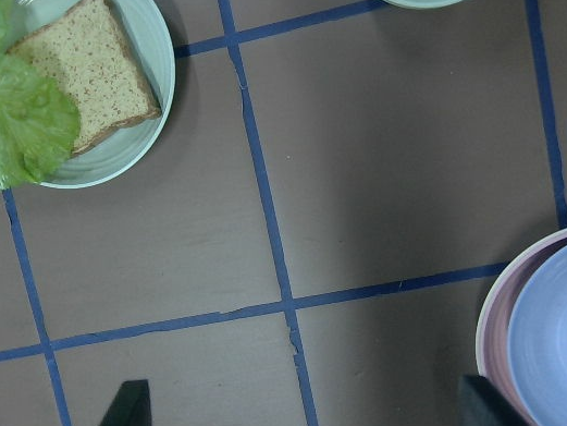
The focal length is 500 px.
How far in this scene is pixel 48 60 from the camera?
429mm

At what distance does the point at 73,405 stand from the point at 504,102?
0.487m

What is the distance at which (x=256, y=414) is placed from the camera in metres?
0.475

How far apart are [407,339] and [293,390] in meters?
0.115

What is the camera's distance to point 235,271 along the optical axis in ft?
1.518

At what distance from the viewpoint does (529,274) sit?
429mm

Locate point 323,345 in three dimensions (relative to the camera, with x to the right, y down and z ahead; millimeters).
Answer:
(37, 121, 464)

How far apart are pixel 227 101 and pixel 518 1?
252 mm

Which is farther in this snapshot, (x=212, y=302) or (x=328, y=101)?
(x=212, y=302)

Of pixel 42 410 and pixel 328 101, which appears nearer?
pixel 328 101

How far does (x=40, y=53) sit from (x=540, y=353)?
1.648 feet

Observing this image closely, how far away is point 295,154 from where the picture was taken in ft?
1.461

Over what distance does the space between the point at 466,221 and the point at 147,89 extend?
11.62 inches

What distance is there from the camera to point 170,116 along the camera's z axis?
1.475 feet

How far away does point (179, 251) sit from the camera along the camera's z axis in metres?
0.465

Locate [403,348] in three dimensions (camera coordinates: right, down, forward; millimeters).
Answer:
(107, 121, 458)

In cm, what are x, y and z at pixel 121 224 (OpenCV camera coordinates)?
(-15.2, 1.1, 46.7)

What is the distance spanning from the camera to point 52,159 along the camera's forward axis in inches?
17.02

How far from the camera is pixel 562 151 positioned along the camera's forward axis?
0.426 metres

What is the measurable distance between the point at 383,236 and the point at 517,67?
177 mm

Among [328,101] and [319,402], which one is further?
[319,402]
